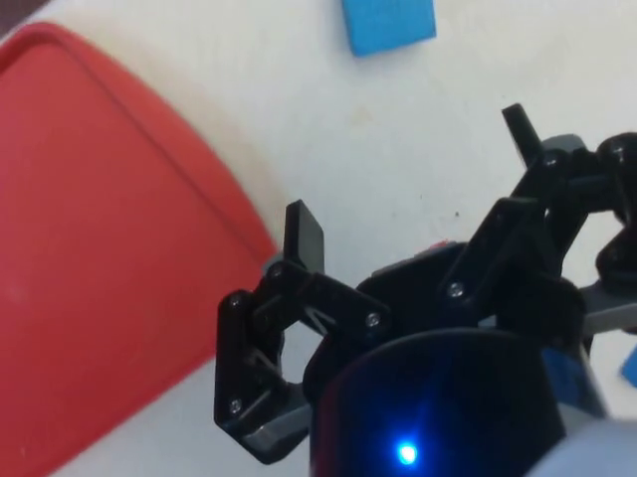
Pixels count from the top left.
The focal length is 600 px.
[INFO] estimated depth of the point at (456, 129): 42.8 centimetres
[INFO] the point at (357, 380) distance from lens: 12.7 centimetres
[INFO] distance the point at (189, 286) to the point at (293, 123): 15.1 centimetres
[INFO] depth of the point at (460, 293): 13.9 centimetres
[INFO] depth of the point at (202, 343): 49.2 centimetres
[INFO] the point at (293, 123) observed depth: 42.1 centimetres
